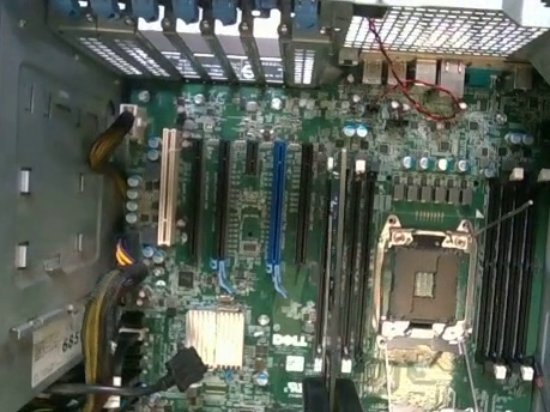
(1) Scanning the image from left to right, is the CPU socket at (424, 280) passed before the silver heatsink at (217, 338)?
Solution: No.
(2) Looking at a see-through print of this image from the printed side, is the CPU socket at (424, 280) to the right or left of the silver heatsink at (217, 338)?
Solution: Right.
